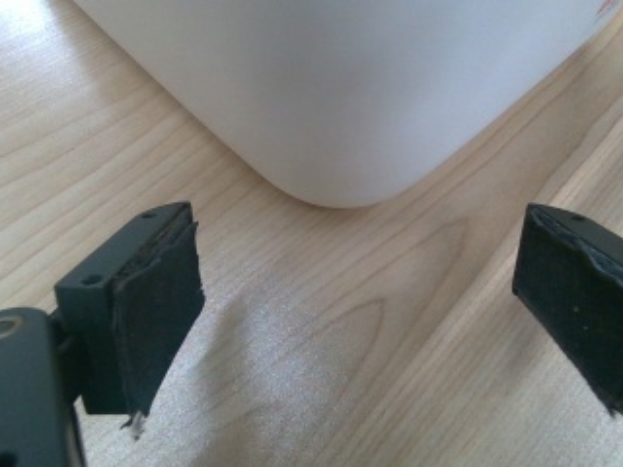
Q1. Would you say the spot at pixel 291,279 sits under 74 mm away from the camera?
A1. no

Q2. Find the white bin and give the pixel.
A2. 347,88

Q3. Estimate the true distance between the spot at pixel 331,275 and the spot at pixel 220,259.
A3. 34 mm

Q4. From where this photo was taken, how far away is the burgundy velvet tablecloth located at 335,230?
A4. burgundy velvet tablecloth not visible

